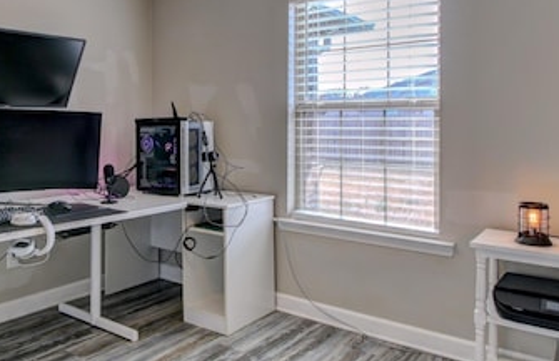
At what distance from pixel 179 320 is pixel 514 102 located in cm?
226

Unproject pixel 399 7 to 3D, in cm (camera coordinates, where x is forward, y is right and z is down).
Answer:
(295, 66, -97)

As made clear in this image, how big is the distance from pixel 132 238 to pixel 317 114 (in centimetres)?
170

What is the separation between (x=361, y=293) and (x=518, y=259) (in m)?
1.03

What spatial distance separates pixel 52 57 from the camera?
2.78m

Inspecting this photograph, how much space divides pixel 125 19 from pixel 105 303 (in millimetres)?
2064

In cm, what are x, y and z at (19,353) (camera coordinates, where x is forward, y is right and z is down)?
(273, -140, 93)

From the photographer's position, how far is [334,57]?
3.20 meters

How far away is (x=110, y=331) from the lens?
306cm

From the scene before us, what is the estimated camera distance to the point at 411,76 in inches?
116

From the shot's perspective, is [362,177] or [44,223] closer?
[44,223]

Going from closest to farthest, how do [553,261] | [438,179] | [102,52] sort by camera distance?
[553,261] → [438,179] → [102,52]

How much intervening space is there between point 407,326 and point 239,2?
2.27 metres

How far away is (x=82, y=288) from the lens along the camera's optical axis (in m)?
3.58

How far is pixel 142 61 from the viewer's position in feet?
12.8

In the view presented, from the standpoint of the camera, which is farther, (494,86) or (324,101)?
(324,101)

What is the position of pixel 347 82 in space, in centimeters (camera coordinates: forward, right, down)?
(316, 40, -59)

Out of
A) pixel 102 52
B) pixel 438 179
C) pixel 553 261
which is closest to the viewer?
pixel 553 261

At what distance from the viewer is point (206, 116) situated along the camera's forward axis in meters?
3.74

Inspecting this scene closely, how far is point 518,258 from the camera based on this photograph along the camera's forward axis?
2.40m

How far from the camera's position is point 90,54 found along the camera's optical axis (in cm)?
346

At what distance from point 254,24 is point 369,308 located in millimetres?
1922

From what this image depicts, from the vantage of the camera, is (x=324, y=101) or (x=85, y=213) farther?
(x=324, y=101)
